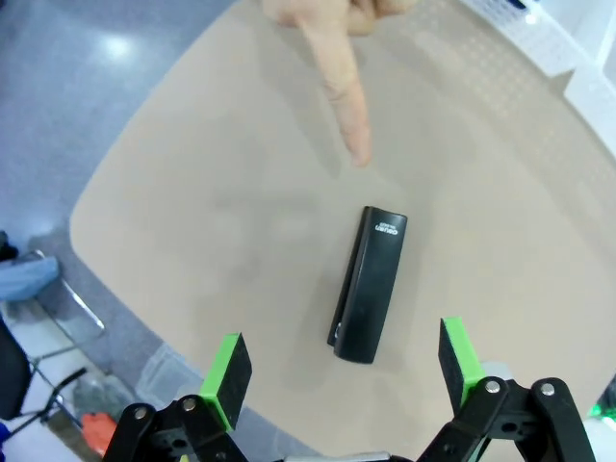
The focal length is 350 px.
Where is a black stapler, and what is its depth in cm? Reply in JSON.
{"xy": [368, 283], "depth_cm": 23.7}
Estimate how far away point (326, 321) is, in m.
0.288
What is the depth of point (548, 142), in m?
0.277
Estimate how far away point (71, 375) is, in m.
1.159
